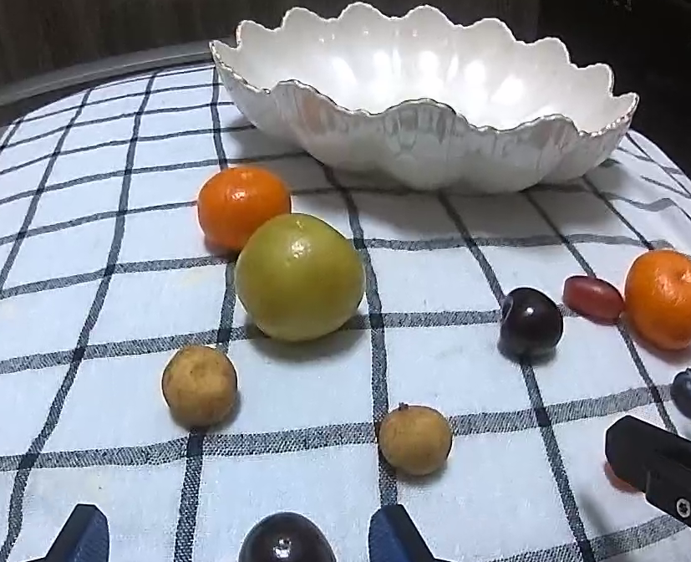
Say the depth of point (463, 401). Measure in centimetres. A rough figure will do.
=> 18 centimetres
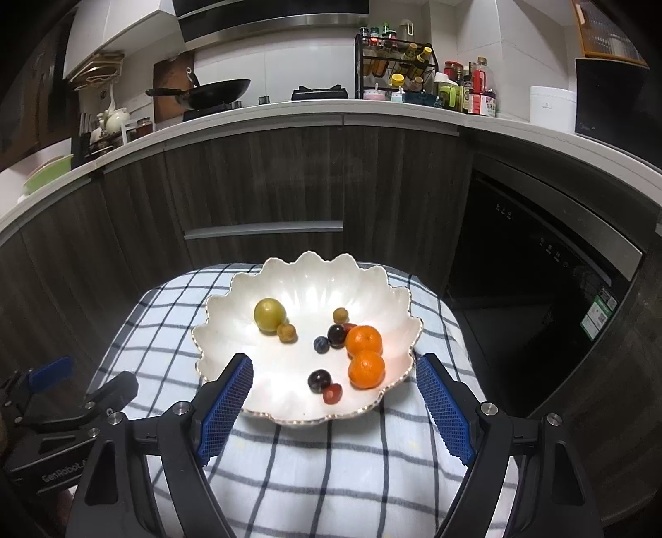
Say the depth of point (196, 90). Measure in centimetres. A rough figure will do.
=> 62 centimetres
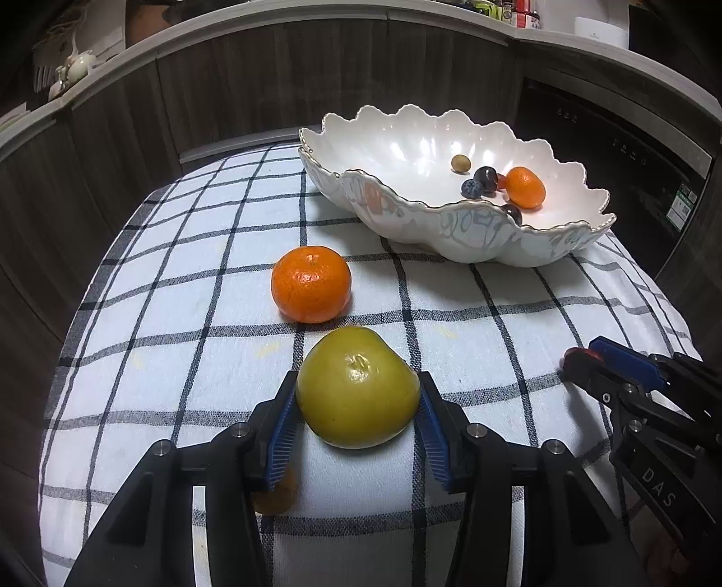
Say the depth of point (136, 272). Measure in centimetres. A rough figure will do.
=> 18 centimetres
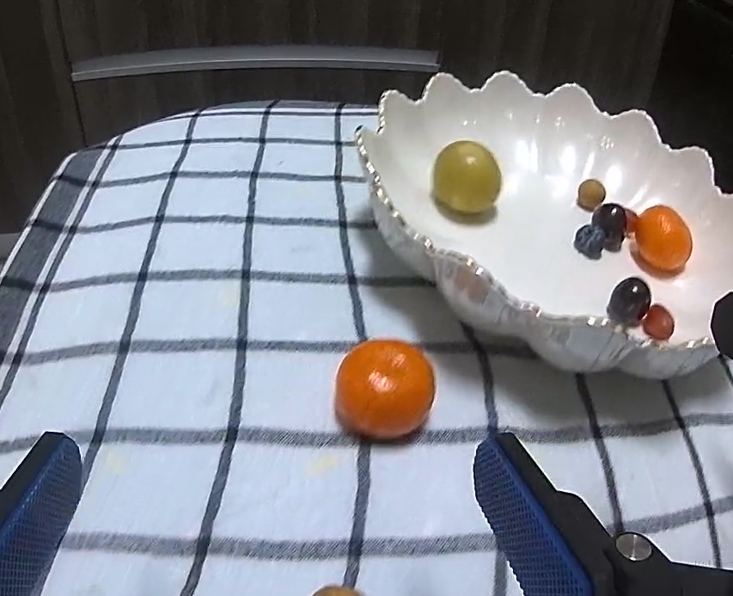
Say the depth of point (375, 167). Measure in centimetres. A rough figure will do.
=> 30 centimetres
